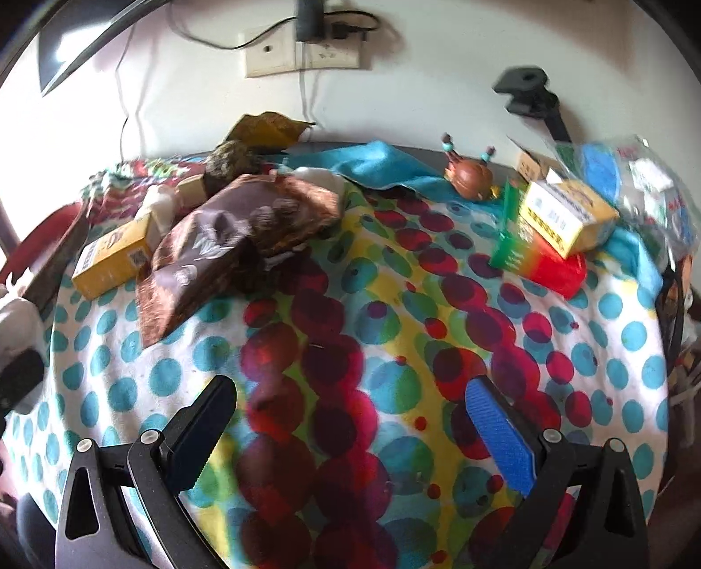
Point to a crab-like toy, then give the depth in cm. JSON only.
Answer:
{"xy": [472, 175], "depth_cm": 22.3}

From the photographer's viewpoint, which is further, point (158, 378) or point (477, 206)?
point (477, 206)

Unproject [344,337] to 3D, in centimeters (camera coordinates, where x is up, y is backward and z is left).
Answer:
(-2.7, -13.8, 0.3)

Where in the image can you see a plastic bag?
(628,175)

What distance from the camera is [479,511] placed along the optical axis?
7.6 cm

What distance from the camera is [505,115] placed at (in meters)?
0.294

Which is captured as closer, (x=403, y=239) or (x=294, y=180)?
(x=294, y=180)

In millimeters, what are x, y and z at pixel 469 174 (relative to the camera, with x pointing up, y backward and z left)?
(105, -225, -111)

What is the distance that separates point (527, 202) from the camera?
0.163 meters

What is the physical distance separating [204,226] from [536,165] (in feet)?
1.292

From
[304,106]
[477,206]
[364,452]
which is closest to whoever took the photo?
[364,452]

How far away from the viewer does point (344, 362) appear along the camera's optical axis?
0.129 metres

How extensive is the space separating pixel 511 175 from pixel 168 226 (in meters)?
0.432

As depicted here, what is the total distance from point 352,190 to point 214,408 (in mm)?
186

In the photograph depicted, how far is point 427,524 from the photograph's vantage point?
0.240 feet

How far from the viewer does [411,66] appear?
10.84 inches

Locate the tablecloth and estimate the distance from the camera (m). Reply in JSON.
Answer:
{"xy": [352, 308], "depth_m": 0.146}

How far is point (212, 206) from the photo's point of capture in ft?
0.457

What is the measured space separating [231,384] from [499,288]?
0.548ft

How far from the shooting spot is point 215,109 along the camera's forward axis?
0.342 m
